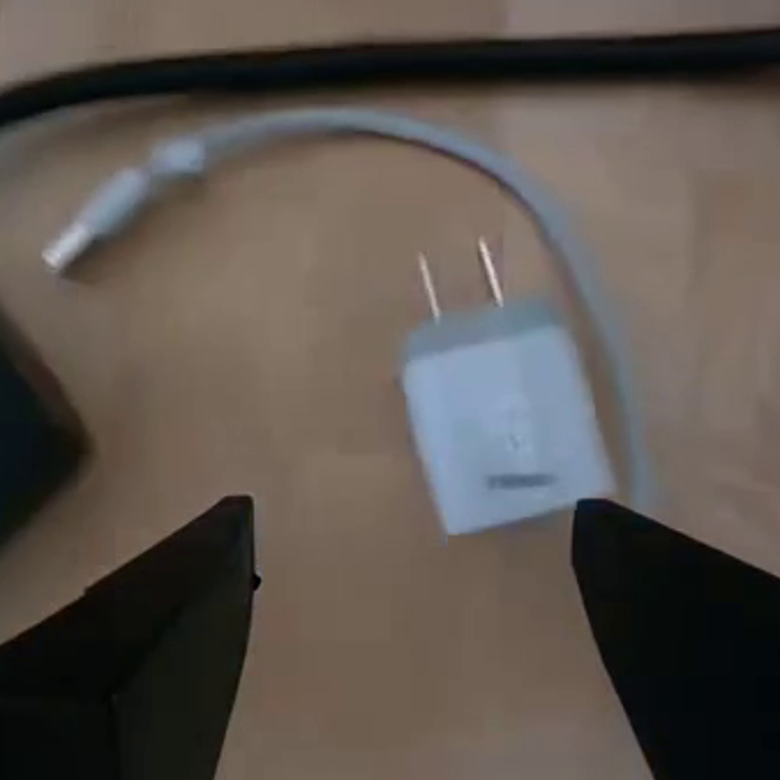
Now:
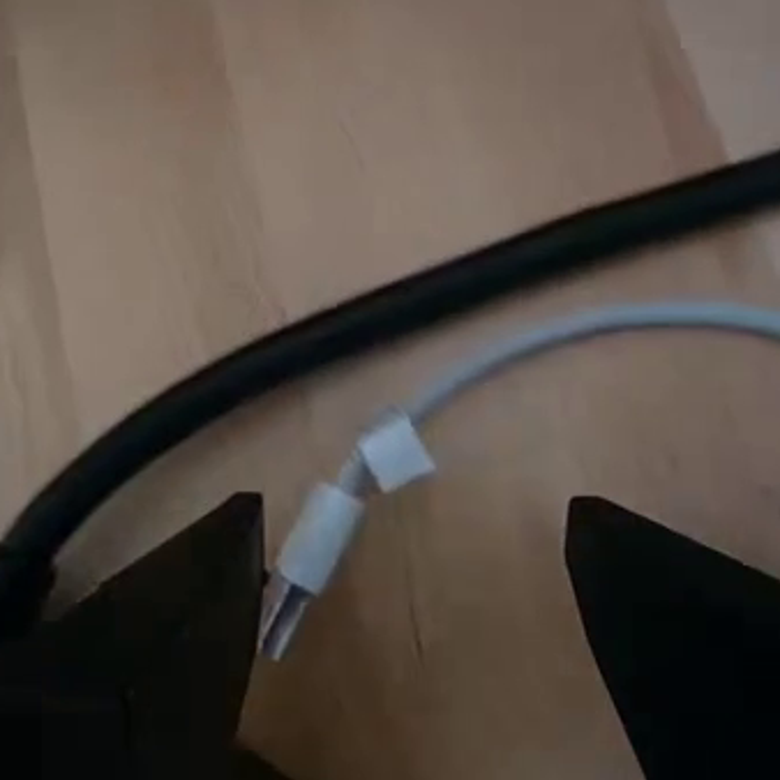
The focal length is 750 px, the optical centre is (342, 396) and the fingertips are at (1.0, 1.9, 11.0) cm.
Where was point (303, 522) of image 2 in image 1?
[105, 186]
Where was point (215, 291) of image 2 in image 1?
[114, 22]
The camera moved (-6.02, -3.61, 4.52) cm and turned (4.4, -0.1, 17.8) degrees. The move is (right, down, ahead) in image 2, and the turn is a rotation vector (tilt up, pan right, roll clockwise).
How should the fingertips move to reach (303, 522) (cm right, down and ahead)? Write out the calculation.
Match in image 1: (105, 186)
Lens distortion: small
Corrected for the turn = (105, 186) rotated by (-4.4, 0.1, -17.8) degrees = (67, 327)
Parallax in x = 67 − 303 = -236 px
Pixels from centre = 67 − 342 = -275 px
Depth = (focal length × move right − pixels from centre × move ahead) ÷ parallax = (750 × (-6.02) − (-275) × 4.52) ÷ (-236) = (-4515 − (-1243)) ÷ (-236) = -3272 ÷ (-236) = 13.9 cm
Right of the camera = (x − centre x) × depth ÷ focal length = (303 − 342) × 13.9 ÷ 750 = -0.7 cm
Down from the camera = (y − centre y) × depth ÷ focal length = (522 − 396) × 13.9 ÷ 750 = 2.3 cm
Offset = (right, down, depth) − fingertips = (-0.7, 2.3, 13.9) − (1.0, 1.9, 11.0) = (-1.7, 0.4, 2.9) cm
Would closing now pinch that exact spot? no
